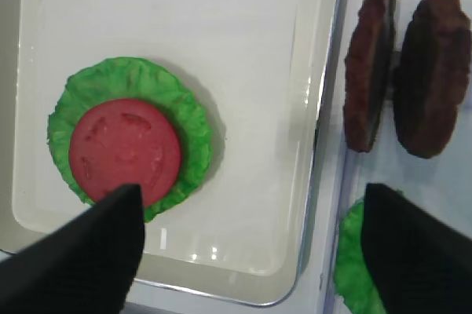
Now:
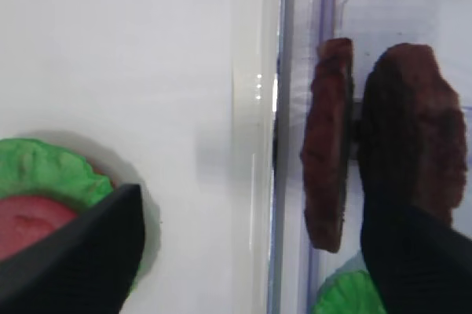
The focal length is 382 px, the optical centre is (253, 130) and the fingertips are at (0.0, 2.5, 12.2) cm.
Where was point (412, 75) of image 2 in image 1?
[438, 7]
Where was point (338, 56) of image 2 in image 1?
out of view
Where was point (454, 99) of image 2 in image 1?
[466, 22]
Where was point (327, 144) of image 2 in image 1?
[366, 48]
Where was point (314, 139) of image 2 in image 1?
[357, 46]
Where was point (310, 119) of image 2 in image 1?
[355, 33]
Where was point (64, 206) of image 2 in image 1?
[157, 111]
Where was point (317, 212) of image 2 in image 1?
[353, 103]
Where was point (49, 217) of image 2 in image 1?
[146, 117]
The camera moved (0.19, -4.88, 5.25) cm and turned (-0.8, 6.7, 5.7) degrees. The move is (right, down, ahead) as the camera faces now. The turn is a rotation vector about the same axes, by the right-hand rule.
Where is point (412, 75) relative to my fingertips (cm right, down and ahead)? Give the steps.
In image 1: (438, 7)
Lens distortion: small
With the camera's turn undone = (438, 7) rotated by (0.8, -6.7, -5.7) degrees = (374, -8)
Shift in y = -8 - 75 = -83 px
Pixels from centre = -8 - 130 = -138 px
Depth = (focal length · move down - pixels from centre · move ahead) / shift = (382 · (-4.88) - (-138) · 5.25) / (-83) = (-1864.16 - (-724.5)) / (-83) = -1139.66 / (-83) = 13.7 cm
Right of the camera = (x - centre x) · depth / focal length = (412 - 253) · 13.7 / 382 = 5.7 cm
Down from the camera = (y - centre y) · depth / focal length = (75 - 130) · 13.7 / 382 = -2.0 cm
Offset = (right, down, depth) - fingertips = (5.7, -2.0, 13.7) - (0.0, 2.5, 12.2) = (5.7, -4.5, 1.5) cm
Would the fingertips close on that exact spot? no
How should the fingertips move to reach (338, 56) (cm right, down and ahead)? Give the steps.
In image 1: out of view, so can't triangulate
Depth by eye ≈ 14.9 cm
Right of the camera = (x - centre x) · depth / focal length = (338 - 253) · 14.9 / 382 = 3.3 cm
Down from the camera = (y - centre y) · depth / focal length = (56 - 130) · 14.9 / 382 = -2.9 cm
Offset = (right, down, depth) - fingertips = (3.3, -2.9, 14.9) - (0.0, 2.5, 12.2) = (3.3, -5.4, 2.7) cm
Would the fingertips close on that exact spot? no
